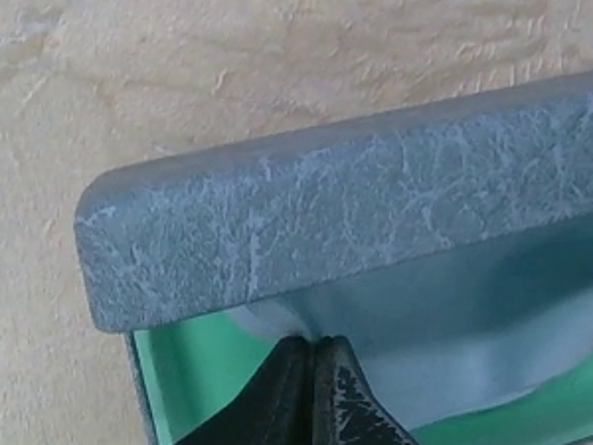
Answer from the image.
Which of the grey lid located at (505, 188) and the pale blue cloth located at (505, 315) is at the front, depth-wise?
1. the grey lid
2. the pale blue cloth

1

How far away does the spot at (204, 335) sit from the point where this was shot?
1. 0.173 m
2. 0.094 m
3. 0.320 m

1

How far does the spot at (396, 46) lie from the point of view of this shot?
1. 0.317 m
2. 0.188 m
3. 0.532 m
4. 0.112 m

2

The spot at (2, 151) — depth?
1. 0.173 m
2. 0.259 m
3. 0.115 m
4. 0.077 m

1

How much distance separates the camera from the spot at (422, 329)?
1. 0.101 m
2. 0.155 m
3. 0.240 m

2

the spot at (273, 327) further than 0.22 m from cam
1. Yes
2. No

2

